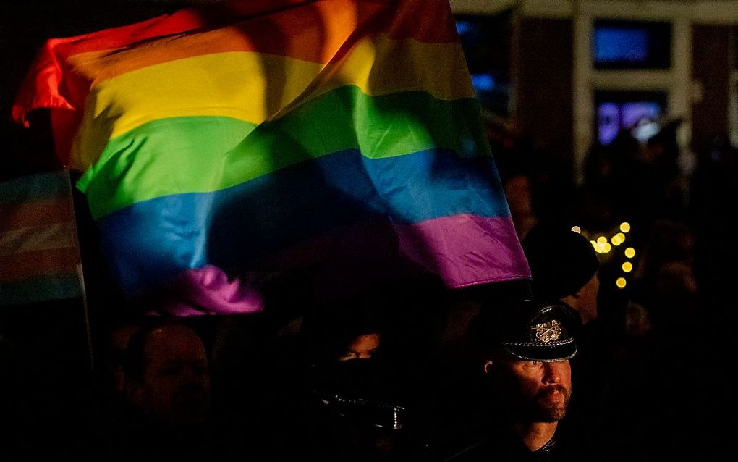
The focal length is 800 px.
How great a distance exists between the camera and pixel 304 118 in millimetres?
3299

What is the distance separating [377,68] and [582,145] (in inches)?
298

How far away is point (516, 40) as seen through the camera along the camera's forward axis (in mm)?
10086

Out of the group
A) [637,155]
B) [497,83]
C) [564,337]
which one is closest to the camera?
[564,337]

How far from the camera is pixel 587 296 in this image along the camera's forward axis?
367 cm

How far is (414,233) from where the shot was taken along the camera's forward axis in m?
3.20

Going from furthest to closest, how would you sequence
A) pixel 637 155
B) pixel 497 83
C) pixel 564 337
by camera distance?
pixel 497 83 > pixel 637 155 > pixel 564 337

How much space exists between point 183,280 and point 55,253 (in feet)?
2.18

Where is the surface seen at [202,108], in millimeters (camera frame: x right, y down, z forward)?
(-668, -488, 3186)

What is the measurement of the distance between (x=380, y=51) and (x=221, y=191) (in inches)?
37.2

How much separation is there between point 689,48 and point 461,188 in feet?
30.1

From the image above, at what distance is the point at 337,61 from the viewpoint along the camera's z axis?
3.46 meters

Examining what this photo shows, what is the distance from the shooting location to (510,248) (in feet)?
10.6

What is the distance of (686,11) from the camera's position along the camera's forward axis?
11.1 meters

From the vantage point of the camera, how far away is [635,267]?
16.2ft

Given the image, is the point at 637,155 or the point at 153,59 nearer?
the point at 153,59

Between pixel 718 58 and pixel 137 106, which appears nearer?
pixel 137 106

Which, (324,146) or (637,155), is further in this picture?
(637,155)

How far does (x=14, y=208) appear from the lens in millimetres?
3279

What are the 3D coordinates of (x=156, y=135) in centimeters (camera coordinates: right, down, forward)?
(-81, -37, 305)

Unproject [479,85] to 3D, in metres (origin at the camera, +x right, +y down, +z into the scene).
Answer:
(1.38, -1.81, 9.91)

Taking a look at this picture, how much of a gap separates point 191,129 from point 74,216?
2.03 ft

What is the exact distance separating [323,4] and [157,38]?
742 mm
